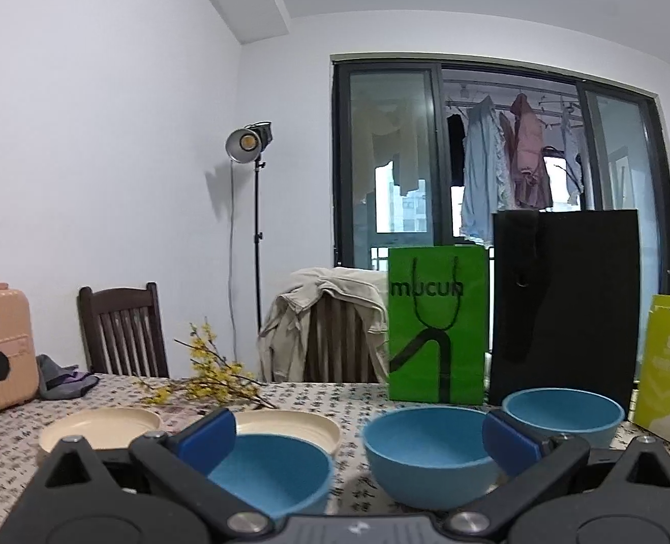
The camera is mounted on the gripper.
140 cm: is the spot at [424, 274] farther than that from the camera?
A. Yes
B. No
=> B
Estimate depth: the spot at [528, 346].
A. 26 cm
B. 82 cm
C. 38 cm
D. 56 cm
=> D
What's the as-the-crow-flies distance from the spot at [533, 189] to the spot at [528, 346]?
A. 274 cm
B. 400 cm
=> A
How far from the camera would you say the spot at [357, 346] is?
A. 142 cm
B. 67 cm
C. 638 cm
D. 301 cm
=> A
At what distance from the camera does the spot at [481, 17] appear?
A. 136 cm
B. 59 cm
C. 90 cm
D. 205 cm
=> D
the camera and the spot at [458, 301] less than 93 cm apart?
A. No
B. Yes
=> B
